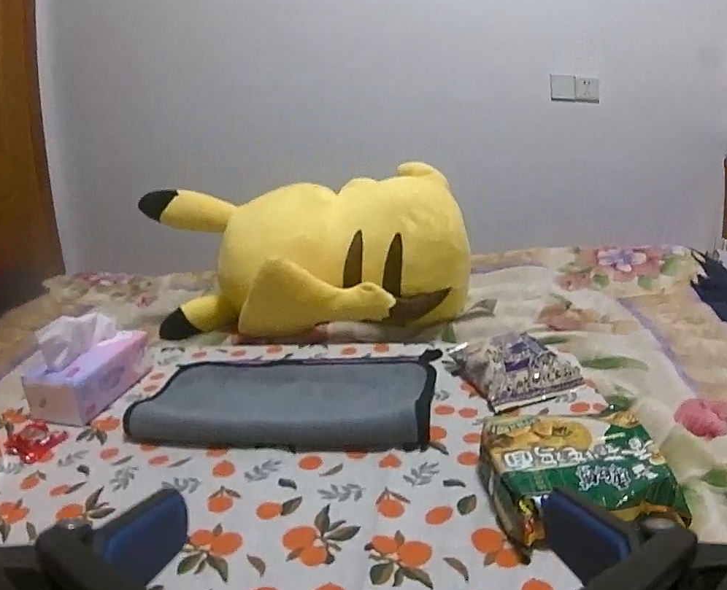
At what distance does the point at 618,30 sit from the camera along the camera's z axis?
155.1 cm

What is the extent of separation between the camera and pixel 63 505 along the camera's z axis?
386mm

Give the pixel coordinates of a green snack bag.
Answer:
(578, 478)

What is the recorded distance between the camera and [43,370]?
53.0 cm

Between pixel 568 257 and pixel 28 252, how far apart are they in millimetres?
1828

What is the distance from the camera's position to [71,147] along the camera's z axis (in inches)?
73.52

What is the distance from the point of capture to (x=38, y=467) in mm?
442

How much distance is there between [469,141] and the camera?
5.681 ft

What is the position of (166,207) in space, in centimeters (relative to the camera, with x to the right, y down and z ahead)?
(-30.7, -14.3, 80.5)

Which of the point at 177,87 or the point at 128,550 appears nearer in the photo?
the point at 128,550

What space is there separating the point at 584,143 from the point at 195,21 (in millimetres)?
1410

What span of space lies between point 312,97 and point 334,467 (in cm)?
154.6

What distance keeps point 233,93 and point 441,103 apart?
27.87 inches

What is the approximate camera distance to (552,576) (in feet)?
0.973

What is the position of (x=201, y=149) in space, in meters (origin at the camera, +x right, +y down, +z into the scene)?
(-0.571, -0.532, 1.828)

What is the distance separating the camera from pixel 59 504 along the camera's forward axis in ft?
1.269

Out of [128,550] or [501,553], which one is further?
[501,553]

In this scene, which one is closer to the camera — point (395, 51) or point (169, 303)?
point (169, 303)
